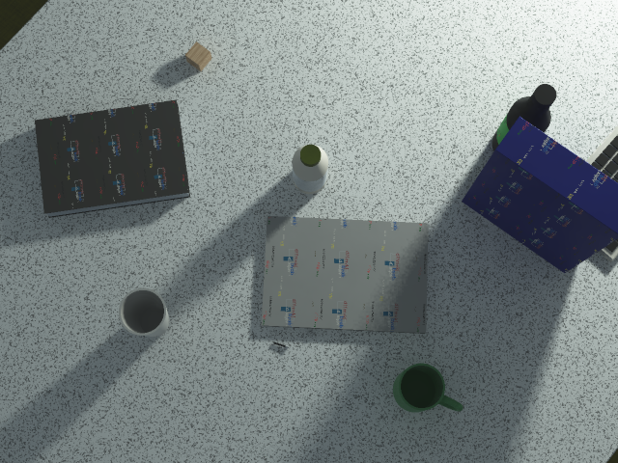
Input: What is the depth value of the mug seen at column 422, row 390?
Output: 5.0ft
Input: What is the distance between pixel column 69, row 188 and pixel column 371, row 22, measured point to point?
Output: 1.8ft
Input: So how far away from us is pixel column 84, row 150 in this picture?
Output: 5.1ft
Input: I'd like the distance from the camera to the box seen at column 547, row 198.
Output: 4.4ft
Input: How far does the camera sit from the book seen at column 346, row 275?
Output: 5.1ft
